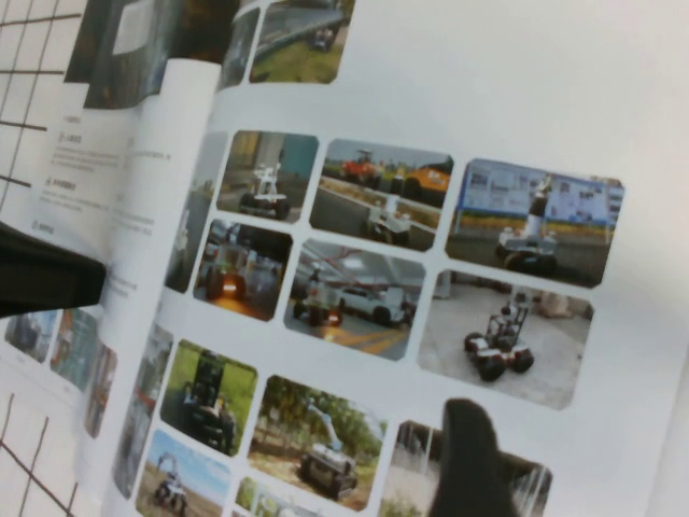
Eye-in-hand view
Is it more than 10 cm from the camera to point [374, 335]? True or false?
True
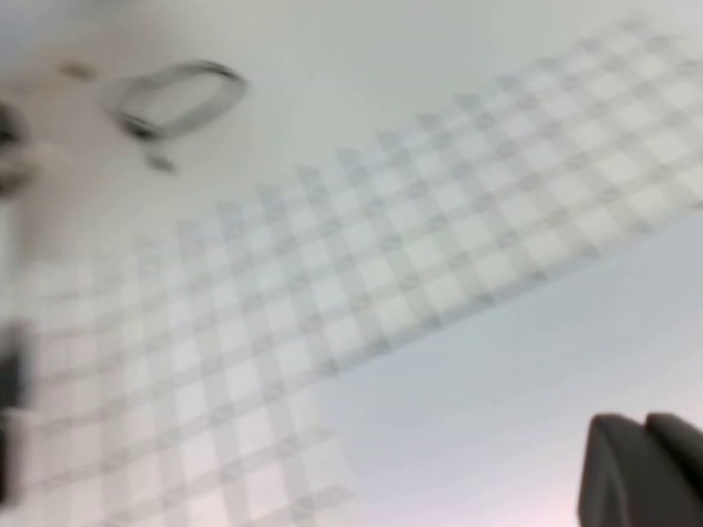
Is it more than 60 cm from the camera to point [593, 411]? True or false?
False
